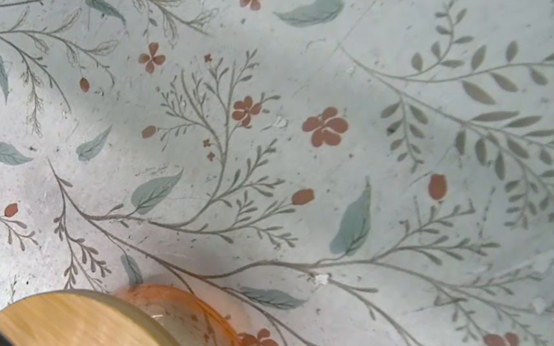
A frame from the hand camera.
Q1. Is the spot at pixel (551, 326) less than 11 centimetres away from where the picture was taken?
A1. No.

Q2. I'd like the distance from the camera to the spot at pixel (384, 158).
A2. 21.2 centimetres.

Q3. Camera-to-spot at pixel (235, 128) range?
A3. 22.2 centimetres.

